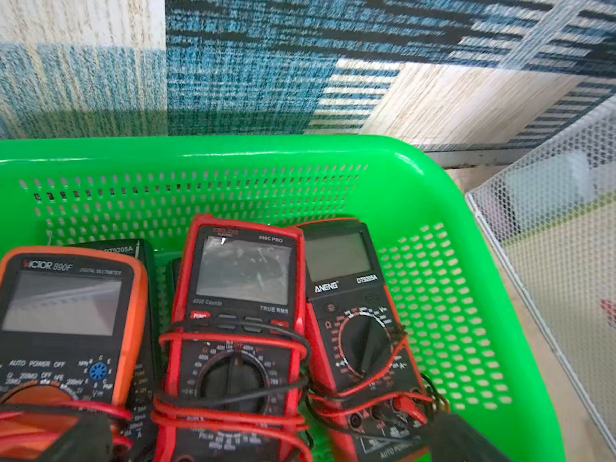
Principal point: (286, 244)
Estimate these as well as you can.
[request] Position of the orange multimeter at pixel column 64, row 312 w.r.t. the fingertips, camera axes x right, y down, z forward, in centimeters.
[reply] (-10.9, -1.6, 8.0)
